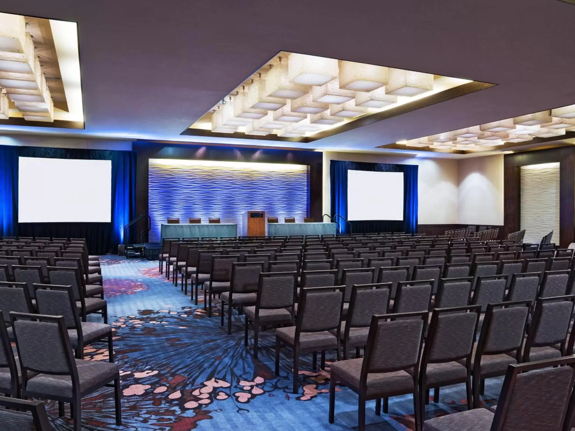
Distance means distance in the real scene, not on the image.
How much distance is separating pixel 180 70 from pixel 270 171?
32.6 feet

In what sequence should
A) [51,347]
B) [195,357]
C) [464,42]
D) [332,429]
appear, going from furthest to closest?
[464,42] > [195,357] > [332,429] > [51,347]

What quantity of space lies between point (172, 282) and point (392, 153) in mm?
11924

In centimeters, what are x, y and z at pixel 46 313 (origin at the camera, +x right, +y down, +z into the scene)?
(-194, 79, 350)

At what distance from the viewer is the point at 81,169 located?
13.9 metres

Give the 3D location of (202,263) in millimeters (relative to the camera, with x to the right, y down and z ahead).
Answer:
(-1245, 697, 6415)

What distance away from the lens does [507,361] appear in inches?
122

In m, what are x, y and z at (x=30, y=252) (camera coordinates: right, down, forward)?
(-3.70, 0.53, 6.28)

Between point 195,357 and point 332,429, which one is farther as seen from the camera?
point 195,357

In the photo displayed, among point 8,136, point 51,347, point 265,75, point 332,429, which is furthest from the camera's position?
point 8,136

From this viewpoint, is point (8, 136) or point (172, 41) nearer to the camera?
point (172, 41)

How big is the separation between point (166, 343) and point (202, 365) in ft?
2.84

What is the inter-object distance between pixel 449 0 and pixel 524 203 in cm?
1435

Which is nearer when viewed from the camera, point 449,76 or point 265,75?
point 449,76

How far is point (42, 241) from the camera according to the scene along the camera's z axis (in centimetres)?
928

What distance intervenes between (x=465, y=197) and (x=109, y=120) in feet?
48.4

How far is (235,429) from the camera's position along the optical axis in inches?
113

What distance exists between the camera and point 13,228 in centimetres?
1317

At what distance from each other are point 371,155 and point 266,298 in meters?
14.6

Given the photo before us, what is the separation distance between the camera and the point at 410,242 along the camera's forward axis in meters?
9.83

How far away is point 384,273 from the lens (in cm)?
466

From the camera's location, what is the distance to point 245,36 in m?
5.39

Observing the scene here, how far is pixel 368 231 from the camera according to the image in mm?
17967
